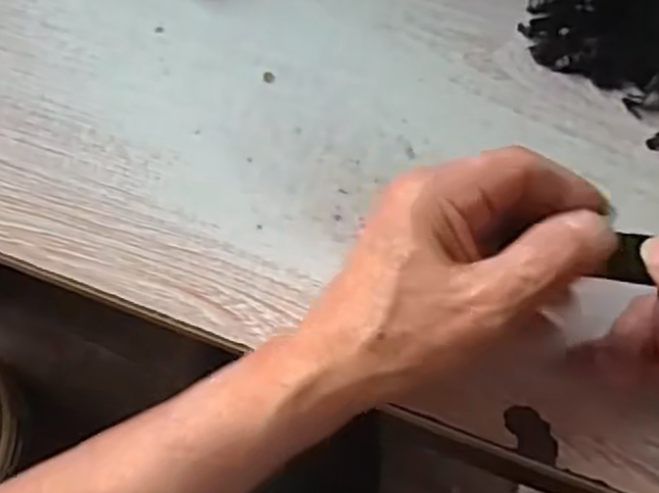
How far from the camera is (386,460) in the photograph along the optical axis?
109.4 cm

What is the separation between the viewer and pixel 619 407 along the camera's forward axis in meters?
0.384

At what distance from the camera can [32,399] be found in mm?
1049

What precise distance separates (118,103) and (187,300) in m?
0.112

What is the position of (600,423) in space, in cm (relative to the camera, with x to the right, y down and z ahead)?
(11.7, 7.8, 38.0)

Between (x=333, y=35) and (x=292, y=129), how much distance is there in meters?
0.060

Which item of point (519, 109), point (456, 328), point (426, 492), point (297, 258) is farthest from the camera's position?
point (426, 492)

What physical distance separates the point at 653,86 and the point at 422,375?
220 mm

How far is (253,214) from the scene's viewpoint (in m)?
0.375

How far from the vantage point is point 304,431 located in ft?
0.997

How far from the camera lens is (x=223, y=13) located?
0.401m

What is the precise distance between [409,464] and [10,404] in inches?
22.10

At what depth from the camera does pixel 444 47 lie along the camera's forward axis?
41.7cm

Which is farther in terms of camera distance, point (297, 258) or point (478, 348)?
point (297, 258)

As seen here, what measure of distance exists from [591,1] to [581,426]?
21.3cm

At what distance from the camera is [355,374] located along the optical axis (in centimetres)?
29.4

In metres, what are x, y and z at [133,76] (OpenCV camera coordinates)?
(-0.105, -0.091, 0.384)

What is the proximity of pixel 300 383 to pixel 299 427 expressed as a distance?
0.020 meters

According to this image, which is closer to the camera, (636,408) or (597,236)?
(597,236)

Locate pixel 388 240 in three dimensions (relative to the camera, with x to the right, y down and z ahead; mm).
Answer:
(21, -3, 301)

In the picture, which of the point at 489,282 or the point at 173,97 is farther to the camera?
the point at 173,97

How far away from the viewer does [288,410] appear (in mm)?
295

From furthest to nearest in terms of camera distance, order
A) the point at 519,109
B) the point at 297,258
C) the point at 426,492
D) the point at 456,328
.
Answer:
the point at 426,492 > the point at 519,109 > the point at 297,258 > the point at 456,328
